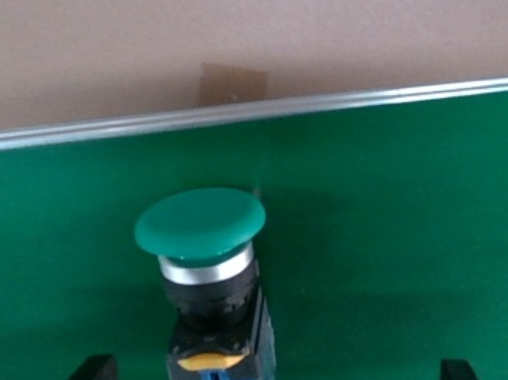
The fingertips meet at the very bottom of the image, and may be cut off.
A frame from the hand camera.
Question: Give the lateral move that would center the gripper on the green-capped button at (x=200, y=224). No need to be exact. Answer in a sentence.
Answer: The lateral shift required before the jaws line up with the green-capped button at (x=200, y=224) is 1 inch to the left.

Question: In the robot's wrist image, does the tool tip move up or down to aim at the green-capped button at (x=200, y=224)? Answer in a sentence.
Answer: Pointing the TCP at the green-capped button at (x=200, y=224) means moving it in the image up.

